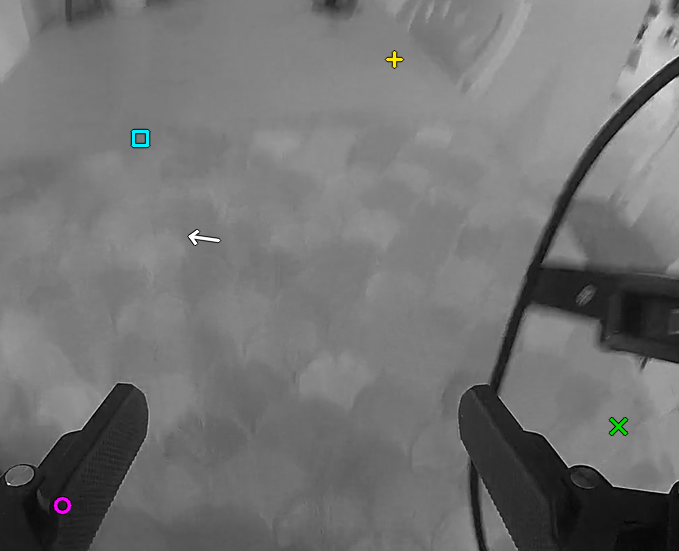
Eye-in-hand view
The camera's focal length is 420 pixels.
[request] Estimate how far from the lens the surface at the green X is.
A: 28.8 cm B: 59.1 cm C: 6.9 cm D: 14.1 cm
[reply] A
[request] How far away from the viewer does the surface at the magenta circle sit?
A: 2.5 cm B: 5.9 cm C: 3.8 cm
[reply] B
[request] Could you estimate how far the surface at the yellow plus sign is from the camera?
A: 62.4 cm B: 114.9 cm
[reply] A
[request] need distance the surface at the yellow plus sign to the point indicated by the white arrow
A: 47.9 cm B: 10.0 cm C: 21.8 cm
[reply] A
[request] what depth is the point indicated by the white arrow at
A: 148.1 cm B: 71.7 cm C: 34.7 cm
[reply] C
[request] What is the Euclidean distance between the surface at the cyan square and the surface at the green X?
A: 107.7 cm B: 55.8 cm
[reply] B
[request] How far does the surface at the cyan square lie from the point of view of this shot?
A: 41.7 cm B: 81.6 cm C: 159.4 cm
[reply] A
